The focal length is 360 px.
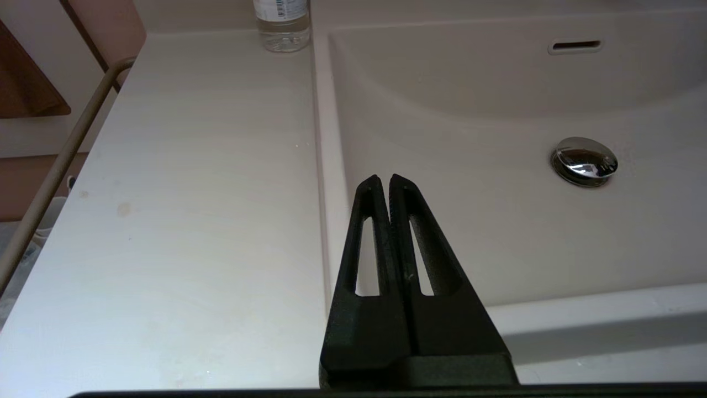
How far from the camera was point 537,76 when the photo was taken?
42.5cm

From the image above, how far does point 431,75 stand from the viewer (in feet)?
1.384

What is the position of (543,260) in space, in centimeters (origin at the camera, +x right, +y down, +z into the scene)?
(17.1, 5.1, 32.2)

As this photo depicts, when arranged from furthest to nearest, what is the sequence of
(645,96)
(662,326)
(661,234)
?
(645,96) > (661,234) > (662,326)

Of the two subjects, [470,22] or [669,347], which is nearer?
[669,347]

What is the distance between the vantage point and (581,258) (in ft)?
1.056

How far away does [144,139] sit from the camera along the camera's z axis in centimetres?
39.3

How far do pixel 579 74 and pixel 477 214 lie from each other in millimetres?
230

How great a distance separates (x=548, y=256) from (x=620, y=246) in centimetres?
7.0

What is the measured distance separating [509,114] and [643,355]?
0.979 ft

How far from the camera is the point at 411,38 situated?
1.293ft

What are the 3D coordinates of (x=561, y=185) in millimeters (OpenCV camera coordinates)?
(221, -20, 381)

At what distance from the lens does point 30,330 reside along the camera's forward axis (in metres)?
0.263

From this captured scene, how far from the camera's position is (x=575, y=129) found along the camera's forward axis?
0.437 meters

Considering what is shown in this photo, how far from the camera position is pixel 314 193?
33.9 cm

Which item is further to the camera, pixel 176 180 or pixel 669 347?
pixel 176 180

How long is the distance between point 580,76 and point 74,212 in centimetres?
56.4

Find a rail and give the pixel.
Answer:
(61, 160)
